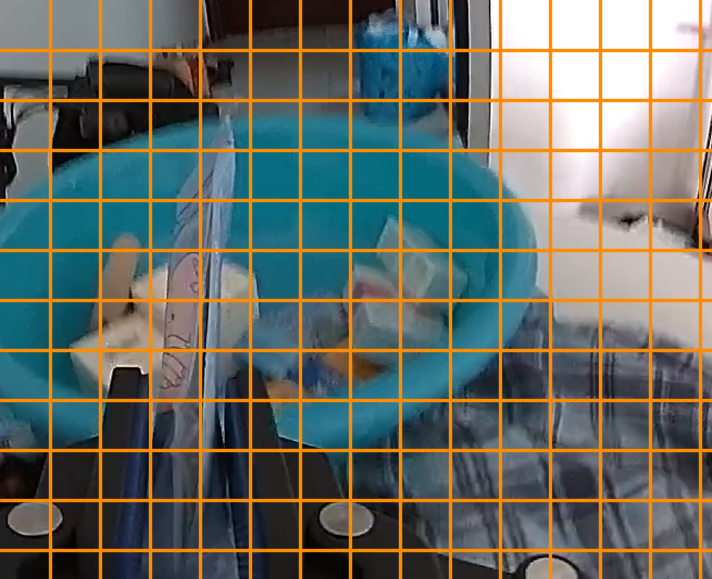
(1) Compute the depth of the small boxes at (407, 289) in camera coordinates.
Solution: About 429 millimetres
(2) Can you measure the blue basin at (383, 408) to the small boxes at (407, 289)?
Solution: About 163 millimetres
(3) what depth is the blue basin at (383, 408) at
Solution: About 274 millimetres
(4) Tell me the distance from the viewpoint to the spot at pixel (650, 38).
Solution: About 1508 millimetres
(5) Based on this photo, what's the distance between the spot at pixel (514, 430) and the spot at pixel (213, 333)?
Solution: About 269 millimetres
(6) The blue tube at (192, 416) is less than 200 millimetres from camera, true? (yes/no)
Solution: Yes
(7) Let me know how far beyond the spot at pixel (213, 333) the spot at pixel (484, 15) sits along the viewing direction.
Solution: About 1443 millimetres
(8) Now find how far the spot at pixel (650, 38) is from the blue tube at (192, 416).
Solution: About 1725 millimetres
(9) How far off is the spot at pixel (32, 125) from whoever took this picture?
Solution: About 1734 millimetres
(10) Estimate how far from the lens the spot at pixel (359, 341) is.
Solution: About 384 millimetres
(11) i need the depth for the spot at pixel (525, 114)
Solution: About 1633 millimetres
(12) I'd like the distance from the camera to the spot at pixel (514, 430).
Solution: About 350 millimetres
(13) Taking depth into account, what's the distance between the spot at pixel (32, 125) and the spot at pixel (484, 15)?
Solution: About 1282 millimetres
